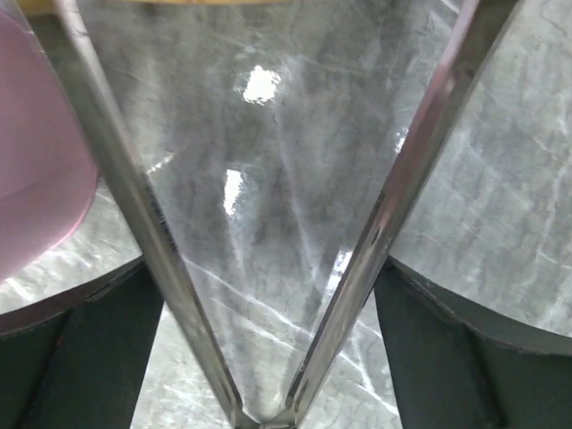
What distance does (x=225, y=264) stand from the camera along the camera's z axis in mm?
165

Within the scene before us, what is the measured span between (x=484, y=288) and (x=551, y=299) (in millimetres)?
30

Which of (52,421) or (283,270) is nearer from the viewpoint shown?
(52,421)

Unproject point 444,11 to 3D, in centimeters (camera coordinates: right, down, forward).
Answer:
(5.2, -6.7, 12.4)

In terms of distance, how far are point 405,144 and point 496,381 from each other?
0.094 metres

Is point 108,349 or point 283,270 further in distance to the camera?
point 283,270

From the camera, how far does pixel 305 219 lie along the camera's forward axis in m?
0.155

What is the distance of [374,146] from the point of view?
0.468 feet

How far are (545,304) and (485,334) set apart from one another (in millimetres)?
118

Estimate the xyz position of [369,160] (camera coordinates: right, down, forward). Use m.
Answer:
(0.032, -0.020, 0.145)

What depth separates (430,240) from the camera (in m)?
0.156

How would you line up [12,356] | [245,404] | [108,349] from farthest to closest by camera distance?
[245,404] → [108,349] → [12,356]

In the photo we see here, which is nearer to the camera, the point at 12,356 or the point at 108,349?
the point at 12,356

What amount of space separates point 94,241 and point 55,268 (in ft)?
0.085

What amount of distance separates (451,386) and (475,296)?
96mm

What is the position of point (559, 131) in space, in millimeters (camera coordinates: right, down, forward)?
(98, -30, 136)

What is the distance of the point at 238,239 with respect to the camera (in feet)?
0.527

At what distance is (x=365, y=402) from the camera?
19.1cm

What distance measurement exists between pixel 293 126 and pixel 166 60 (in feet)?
0.167

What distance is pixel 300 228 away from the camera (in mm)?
157

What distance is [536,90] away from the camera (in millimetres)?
132

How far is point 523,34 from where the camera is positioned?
0.126 m

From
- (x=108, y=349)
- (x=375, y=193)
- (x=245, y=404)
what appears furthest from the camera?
(x=245, y=404)
